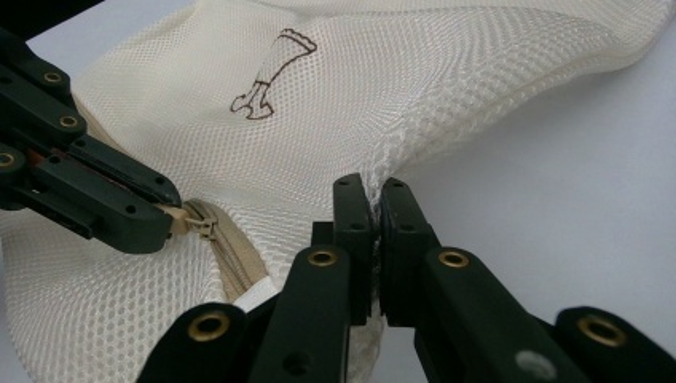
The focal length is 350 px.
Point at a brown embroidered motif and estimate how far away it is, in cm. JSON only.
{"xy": [294, 47], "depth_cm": 24.1}
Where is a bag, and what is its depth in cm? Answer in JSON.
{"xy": [263, 98], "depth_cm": 23.6}
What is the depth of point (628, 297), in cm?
13.5
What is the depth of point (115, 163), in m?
0.129
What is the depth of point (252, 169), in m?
0.207
